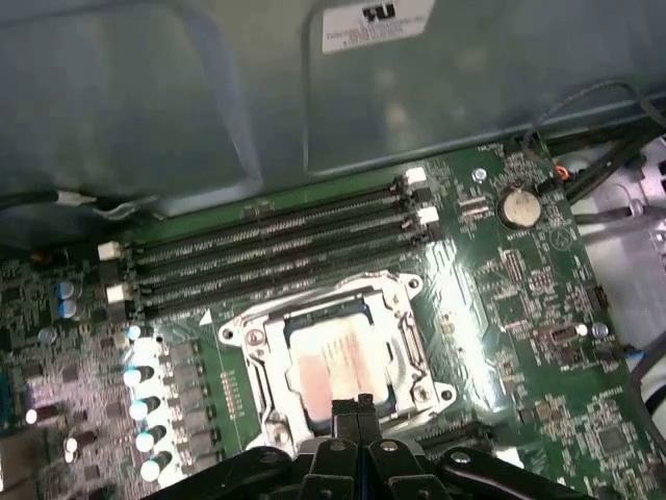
[request] Estimate how far from the lens the spot at pixel <151, 396> is.
A. 27.1 cm
B. 13.4 cm
C. 19.1 cm
[reply] C
[request] Which sits further from the lens, the spot at pixel <632, 276> or the spot at pixel <18, 136>?
A. the spot at pixel <18, 136>
B. the spot at pixel <632, 276>
[reply] B
[request] How much further from the lens than the spot at pixel <174, 22> is the spot at pixel <482, 304>?
A. 3.3 cm
B. 6.2 cm
C. 11.7 cm
[reply] C
[request] Distance of the cpu cover @ <258, 349> from the lens?
A. 56.3 cm
B. 33.1 cm
C. 19.5 cm
D. 95.6 cm
[reply] C
[request] Which is closer: the spot at pixel <168, 68>, the spot at pixel <426, 224>?
A. the spot at pixel <426, 224>
B. the spot at pixel <168, 68>
[reply] B
